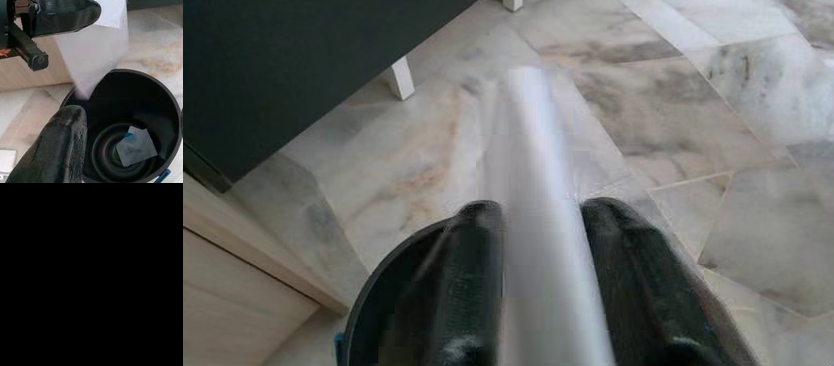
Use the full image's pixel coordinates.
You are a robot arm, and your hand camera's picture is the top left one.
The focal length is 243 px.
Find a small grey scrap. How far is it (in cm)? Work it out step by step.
Position in the image: (137, 146)
Edge pixels: (118, 154), (152, 141)
Span in the image = sqrt((152 - 118)**2 + (154 - 141)**2) = 36 px
True span ~ 11.6 cm
Distance = focal length * true span / span in the image = 243 * 11.6 / 36 = 78.3 cm
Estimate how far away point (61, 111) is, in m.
0.09
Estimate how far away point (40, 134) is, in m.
0.07
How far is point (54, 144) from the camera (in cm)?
6.6
